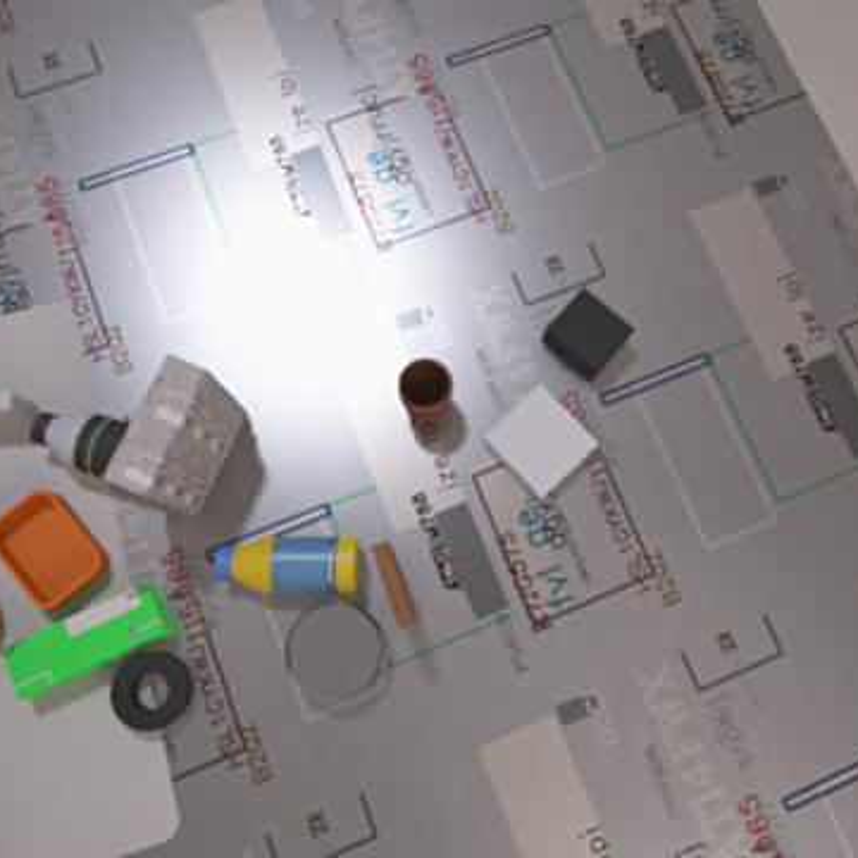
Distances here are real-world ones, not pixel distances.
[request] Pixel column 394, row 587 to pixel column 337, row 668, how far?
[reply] 4.0in
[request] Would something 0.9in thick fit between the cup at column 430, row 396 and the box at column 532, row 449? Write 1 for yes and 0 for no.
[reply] 1
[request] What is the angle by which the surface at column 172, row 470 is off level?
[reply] 89 degrees
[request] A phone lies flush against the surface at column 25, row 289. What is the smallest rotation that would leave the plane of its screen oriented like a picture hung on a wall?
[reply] 90 degrees
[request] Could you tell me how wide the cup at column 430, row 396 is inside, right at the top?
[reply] 1.7in
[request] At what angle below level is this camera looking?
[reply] 78 degrees
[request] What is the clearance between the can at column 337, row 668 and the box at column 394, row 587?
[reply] 0.7in
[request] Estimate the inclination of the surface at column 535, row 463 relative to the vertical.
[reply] 89 degrees
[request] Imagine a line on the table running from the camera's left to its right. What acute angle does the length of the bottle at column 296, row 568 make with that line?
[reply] 1 degree
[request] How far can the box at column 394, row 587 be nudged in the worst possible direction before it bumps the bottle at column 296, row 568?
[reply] 0.7in
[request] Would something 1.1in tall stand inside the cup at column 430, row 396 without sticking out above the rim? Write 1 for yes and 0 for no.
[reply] 1
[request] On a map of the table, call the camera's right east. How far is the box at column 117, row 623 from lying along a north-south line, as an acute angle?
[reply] 68 degrees
